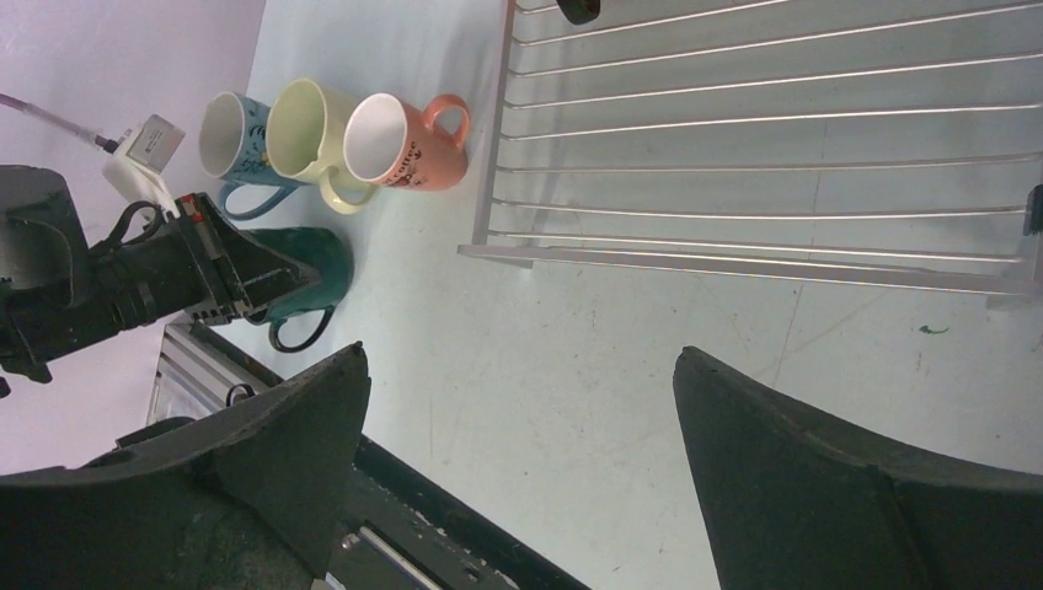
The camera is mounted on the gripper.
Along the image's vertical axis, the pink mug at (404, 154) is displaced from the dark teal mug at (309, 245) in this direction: up.
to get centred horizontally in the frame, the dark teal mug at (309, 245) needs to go right.
